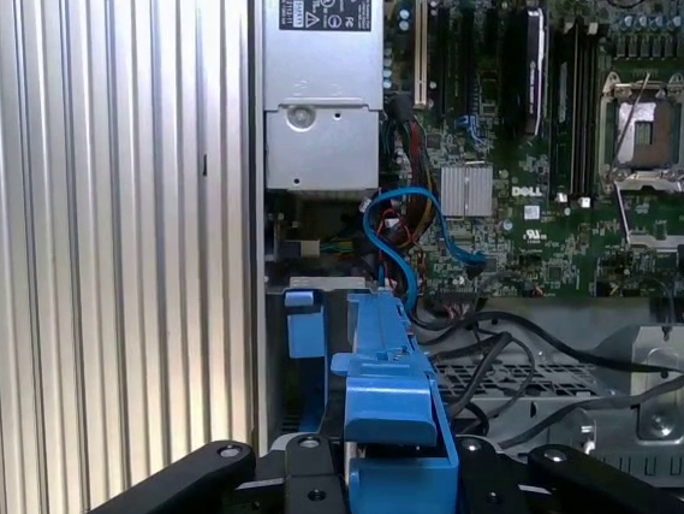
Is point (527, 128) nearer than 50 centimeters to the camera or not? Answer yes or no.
Yes
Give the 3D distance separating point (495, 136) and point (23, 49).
41.8 centimeters
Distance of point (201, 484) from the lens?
9.5 centimeters
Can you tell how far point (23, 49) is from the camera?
41.3 centimeters
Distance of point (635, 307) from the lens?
43.6 centimeters
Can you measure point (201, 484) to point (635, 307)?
45.3 centimeters
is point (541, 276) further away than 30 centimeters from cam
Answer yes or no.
Yes
